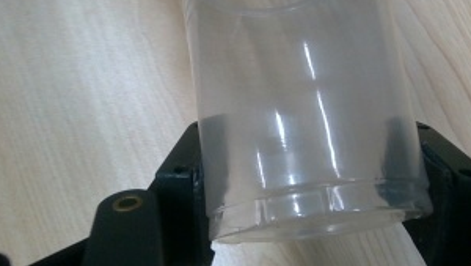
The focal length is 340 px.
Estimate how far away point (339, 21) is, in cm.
7.6
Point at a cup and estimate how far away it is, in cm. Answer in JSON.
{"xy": [313, 161], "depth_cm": 6.9}
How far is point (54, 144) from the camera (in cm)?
16.8
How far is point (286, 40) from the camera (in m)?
0.07
